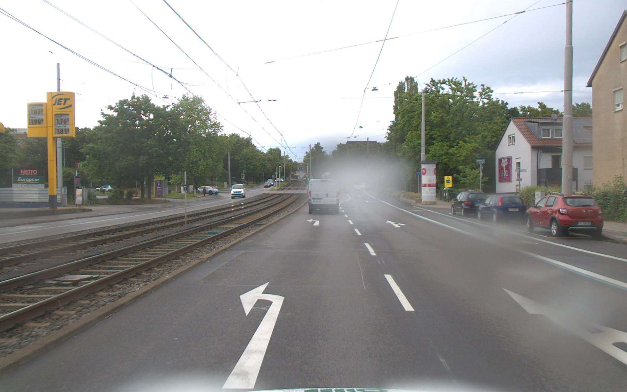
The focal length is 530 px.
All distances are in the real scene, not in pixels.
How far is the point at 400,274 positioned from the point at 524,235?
12071mm

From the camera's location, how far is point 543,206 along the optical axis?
842 inches

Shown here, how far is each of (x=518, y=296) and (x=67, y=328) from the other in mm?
6273

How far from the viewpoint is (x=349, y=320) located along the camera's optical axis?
655 centimetres

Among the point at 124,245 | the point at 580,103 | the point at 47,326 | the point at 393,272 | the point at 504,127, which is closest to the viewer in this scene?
the point at 47,326

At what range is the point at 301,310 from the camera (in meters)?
6.94

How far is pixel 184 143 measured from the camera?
63.2 metres

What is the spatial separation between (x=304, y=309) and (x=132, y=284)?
130 inches

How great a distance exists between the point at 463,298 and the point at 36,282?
728 centimetres

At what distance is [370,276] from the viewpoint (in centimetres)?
983

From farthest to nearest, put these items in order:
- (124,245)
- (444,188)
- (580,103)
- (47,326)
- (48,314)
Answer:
(580,103)
(444,188)
(124,245)
(48,314)
(47,326)

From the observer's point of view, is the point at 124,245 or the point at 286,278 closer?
the point at 286,278

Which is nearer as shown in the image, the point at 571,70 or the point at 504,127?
the point at 571,70

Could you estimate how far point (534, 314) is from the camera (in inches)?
274

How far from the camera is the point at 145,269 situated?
34.3ft

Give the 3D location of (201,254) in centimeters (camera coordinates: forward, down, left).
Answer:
(1219, 137, 270)

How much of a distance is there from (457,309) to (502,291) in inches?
70.5

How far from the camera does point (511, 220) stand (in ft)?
89.0

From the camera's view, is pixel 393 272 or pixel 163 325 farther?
pixel 393 272

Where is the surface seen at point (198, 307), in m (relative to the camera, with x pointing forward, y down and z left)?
(7.11, 1.48, 1.62)

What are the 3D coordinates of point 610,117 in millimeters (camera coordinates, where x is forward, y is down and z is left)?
(32797, -4440, -18147)

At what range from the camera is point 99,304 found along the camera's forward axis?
715 cm

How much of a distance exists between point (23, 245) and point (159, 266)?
7227 mm
